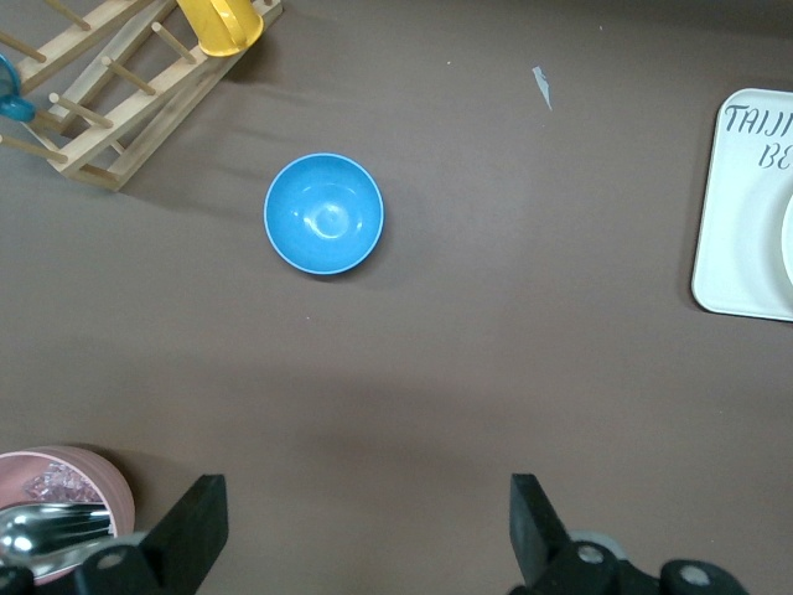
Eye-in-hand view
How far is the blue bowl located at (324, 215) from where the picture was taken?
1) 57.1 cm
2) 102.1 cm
1)

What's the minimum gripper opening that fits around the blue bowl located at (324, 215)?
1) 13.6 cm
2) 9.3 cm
1)

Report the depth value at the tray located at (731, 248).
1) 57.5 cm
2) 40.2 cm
1)

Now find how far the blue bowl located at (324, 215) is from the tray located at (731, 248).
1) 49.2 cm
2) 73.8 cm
1)

